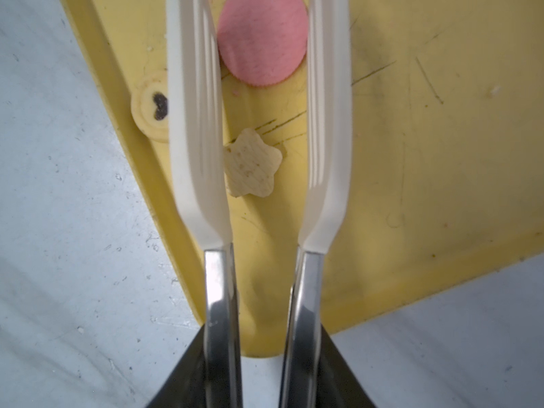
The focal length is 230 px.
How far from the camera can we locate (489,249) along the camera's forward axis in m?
0.120

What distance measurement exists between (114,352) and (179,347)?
38 millimetres

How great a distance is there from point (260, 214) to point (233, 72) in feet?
0.215

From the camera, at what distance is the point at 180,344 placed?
0.128 metres

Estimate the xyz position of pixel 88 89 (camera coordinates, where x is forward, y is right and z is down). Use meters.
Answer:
(0.113, -0.095, -0.055)

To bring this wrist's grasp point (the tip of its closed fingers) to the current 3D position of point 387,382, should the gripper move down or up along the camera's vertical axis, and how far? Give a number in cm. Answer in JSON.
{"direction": "down", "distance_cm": 4.4}

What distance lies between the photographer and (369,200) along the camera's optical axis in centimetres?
11.9

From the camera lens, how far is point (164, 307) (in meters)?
0.125

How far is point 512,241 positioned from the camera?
11.9cm

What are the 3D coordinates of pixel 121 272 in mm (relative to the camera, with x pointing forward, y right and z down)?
(123, -84, 36)

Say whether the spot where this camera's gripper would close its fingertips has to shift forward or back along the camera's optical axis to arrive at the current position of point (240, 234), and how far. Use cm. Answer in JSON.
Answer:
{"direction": "forward", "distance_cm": 2.5}

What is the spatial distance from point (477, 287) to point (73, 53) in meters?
0.241

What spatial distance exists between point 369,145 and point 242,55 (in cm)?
7.4

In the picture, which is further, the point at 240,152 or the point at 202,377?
the point at 240,152

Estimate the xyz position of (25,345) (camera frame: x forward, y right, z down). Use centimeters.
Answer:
(12.6, -14.4, 7.7)

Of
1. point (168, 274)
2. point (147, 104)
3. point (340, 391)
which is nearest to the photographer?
point (340, 391)

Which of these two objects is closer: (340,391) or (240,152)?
(340,391)

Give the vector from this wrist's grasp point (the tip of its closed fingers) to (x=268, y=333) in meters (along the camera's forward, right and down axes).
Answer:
(0.029, 0.002, 0.015)

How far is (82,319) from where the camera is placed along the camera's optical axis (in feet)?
0.410

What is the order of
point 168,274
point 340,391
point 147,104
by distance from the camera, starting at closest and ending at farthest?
1. point 340,391
2. point 147,104
3. point 168,274

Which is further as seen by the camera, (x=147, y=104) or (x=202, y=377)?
(x=147, y=104)

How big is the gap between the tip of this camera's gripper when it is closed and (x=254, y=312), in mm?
30

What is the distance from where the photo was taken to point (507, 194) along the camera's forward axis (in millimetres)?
120

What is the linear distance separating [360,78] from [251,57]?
0.177 ft

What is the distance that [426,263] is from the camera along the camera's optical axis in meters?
0.123

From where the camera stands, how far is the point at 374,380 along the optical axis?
132 millimetres

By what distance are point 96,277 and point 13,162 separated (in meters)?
0.073
